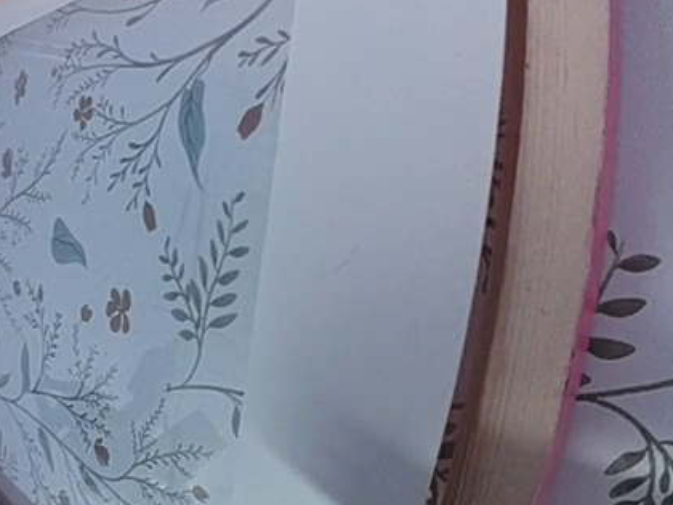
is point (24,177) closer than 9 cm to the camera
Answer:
No
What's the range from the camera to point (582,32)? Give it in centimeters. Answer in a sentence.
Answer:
The distance from the camera to point (582,32) is 7.9 cm.
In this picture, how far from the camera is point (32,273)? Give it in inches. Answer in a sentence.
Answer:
Point (32,273) sits 8.6 in from the camera.
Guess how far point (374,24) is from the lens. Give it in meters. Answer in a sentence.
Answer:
Point (374,24) sits 0.104 m from the camera.
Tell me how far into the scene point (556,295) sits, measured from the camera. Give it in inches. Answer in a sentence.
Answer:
Point (556,295) has a depth from the camera of 3.4 in.
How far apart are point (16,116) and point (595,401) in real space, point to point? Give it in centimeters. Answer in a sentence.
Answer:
The estimated distance from point (595,401) to point (16,116) is 26.8 cm.
